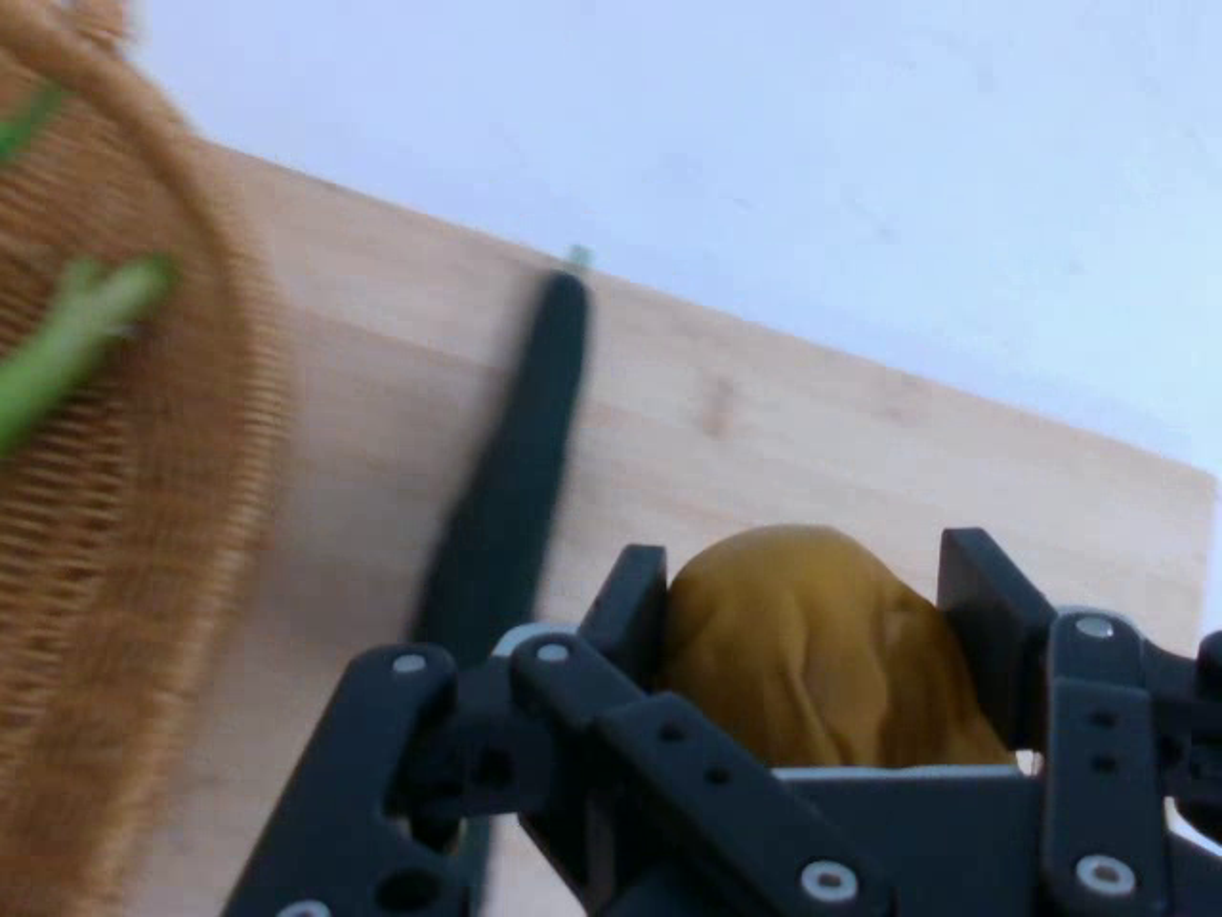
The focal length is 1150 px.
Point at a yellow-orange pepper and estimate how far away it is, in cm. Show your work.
Position in the image: (821, 648)
Endpoints: (665, 646), (959, 646)
Size in pixels = 959 - 665 = 294 px
Actual size ≈ 4.4 cm
Depth = focal length · actual size / size in pixels = 1150 · 4.4 / 294 = 17.2 cm
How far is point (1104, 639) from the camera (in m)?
0.141
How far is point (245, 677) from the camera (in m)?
0.340
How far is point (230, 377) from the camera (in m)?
0.315
